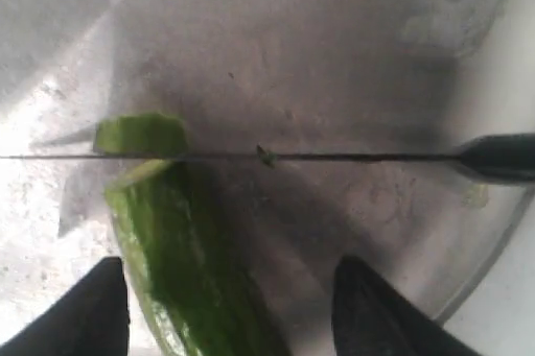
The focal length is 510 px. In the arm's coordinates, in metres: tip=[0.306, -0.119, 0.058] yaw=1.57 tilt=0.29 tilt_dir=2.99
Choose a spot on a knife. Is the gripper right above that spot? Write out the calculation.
Knife: at (207, 156)
Spot straight below the gripper: (229, 275)
Gap right in the picture ≈ -0.005 m
Gap up in the picture ≈ 0.030 m
Picture right, in the arm's axes = (cos(yaw), sin(yaw)) = (cos(1.57), sin(1.57)) = (0.001, 1.000)
Picture up, in the arm's axes = (-sin(yaw), cos(yaw)) = (-1.000, 0.001)
Move = gap right * picture right + gap up * picture up = -0.005 * (0.001, 1.000) + 0.030 * (-1.000, 0.001) = (-0.030, -0.005) m
Target = tip + move = (0.306, -0.119) + (-0.030, -0.005) = (0.276, -0.124) m
Distance to move = sqrt((-0.030)^2 + (-0.005)^2) = 0.030 m
Lined up (within 0.02 m)? 0.030 >= 0.02, so no
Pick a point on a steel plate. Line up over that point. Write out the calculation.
Steel plate: at (342, 46)
Spot straight below the gripper: (229, 275)
Gap right in the picture ≈ 0.033 m
Gap up in the picture ≈ 0.061 m
Picture right, in the arm's axes = (cos(yaw), sin(yaw)) = (cos(1.57), sin(1.57)) = (0.001, 1.000)
Picture up, in the arm's axes = (-sin(yaw), cos(yaw)) = (-1.000, 0.001)
Move = gap right * picture right + gap up * picture up = 0.033 * (0.001, 1.000) + 0.061 * (-1.000, 0.001) = (-0.061, 0.033) m
Target = tip + move = (0.306, -0.119) + (-0.061, 0.033) = (0.245, -0.086) m
Distance to move = sqrt((-0.061)^2 + 0.033^2) = 0.069 m
Lined up before moving (within 0.02 m)? 0.069 >= 0.02, so no
